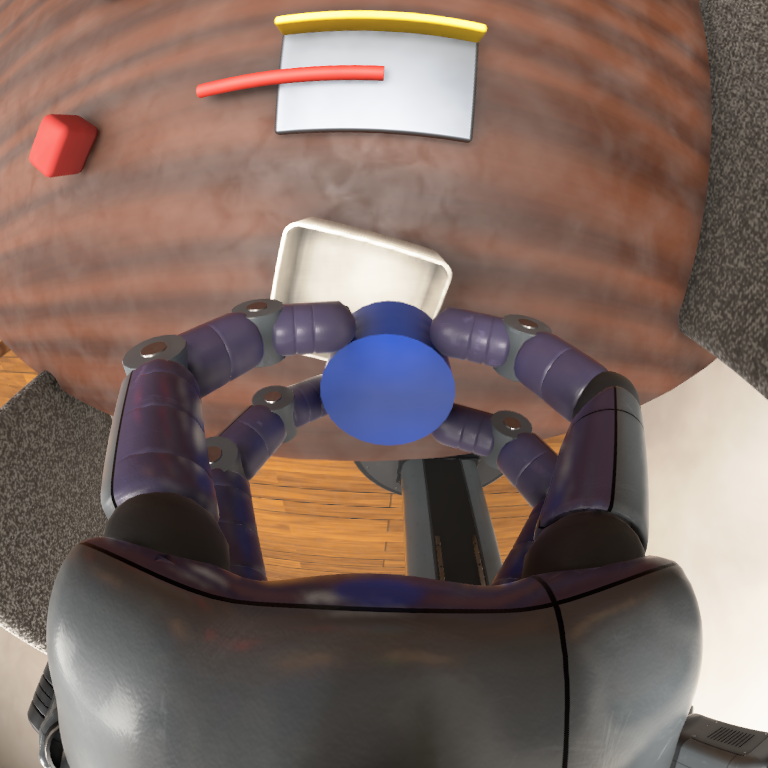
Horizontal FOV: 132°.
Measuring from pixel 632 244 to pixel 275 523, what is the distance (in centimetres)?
187.1

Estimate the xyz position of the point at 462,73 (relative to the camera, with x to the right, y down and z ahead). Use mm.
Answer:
(54, -214, 154)

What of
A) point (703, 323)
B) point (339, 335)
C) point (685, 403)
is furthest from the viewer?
point (685, 403)

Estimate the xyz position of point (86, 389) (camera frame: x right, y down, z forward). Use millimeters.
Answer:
(-382, 7, 306)

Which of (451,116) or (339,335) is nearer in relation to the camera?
(339,335)

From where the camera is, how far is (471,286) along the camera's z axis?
25.1 centimetres

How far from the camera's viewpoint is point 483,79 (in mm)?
162

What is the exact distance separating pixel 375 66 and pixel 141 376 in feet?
0.749

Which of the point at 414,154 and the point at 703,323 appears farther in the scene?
the point at 703,323

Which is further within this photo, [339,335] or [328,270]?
[328,270]

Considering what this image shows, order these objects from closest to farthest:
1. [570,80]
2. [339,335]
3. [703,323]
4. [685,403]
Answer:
[339,335], [570,80], [703,323], [685,403]

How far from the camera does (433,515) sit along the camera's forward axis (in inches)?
31.78

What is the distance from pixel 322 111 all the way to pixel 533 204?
6.69 inches

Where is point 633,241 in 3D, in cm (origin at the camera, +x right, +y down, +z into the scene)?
(22.4, -12.8, 22.0)

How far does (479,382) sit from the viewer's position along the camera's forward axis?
0.300 m

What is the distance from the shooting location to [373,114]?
17.4cm

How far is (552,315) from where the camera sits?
263 millimetres

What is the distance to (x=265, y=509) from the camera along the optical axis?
1582mm

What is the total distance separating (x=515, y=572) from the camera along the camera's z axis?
79 mm

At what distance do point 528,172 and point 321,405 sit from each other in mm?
225

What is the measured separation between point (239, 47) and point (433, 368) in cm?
28.0

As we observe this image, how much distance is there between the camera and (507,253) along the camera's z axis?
0.236m

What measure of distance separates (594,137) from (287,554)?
2.225 meters
